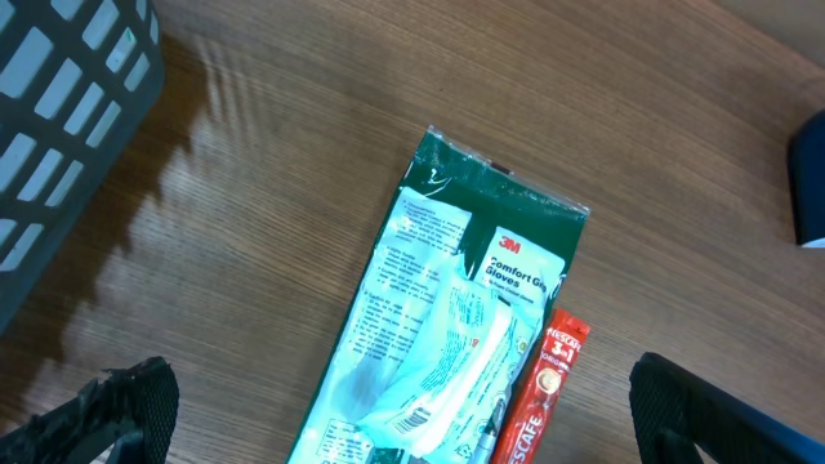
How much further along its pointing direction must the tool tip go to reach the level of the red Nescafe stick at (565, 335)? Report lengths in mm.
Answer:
168
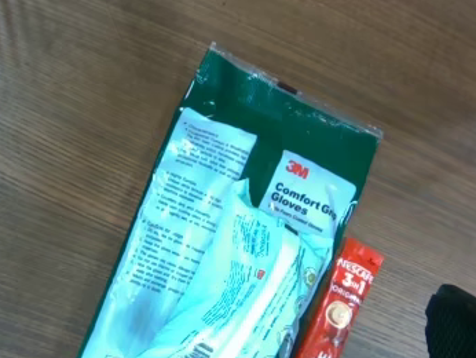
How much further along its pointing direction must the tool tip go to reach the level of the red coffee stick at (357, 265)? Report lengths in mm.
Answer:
169
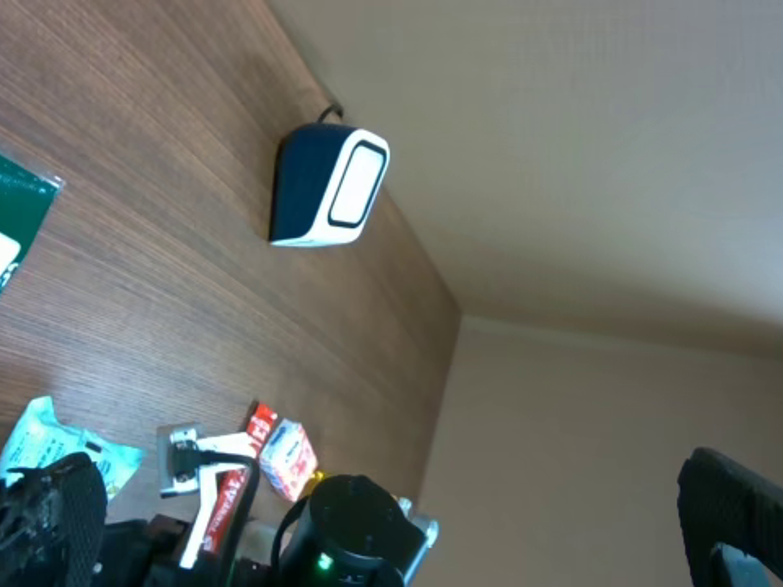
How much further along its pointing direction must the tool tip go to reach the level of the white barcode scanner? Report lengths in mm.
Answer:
398
